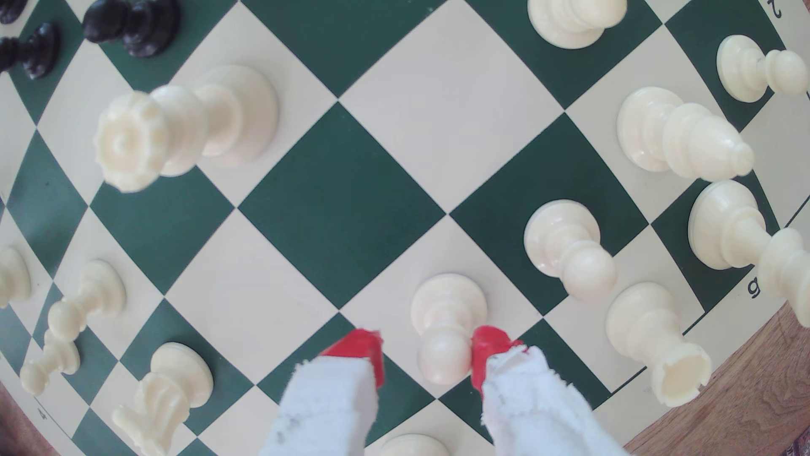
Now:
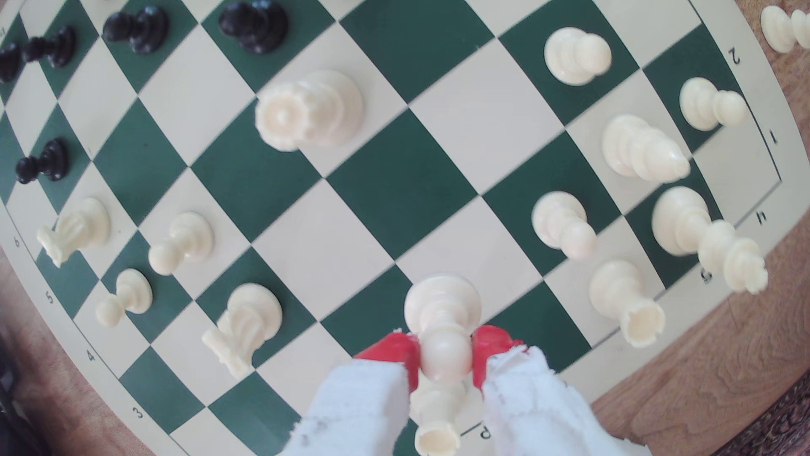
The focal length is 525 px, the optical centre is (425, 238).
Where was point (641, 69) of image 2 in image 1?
[663, 24]
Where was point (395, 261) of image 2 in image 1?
[340, 310]
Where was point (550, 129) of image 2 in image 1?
[543, 113]
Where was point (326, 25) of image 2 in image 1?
[227, 7]
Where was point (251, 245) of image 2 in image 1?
[164, 297]
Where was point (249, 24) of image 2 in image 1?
[117, 23]
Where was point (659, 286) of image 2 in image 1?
[697, 312]
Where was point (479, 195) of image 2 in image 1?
[446, 214]
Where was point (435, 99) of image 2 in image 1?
[375, 84]
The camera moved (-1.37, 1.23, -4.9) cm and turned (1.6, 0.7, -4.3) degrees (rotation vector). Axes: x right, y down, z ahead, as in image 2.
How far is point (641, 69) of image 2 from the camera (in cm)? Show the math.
Same point in image 1: (663, 24)
Lens distortion: too large to triangulate
Estimated depth ~ 15.7 cm
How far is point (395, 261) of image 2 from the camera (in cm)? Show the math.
Same point in image 1: (340, 310)
Lens distortion: small
With the camera's turn undone = (340, 310) rotated by (-1.6, -0.7, 4.3) degrees = (327, 318)
Shift in x = 327 - 395 = -68 px
Pixels from centre = 327 - 425 = -98 px
Depth = (focal length * move right - pixels from centre * move ahead) / shift = (525 * (-1.37) - (-98) * (-4.9)) / (-68) = (-719.25 - 480.2) / (-68) = -1199.45 / (-68) = 17.6 cm
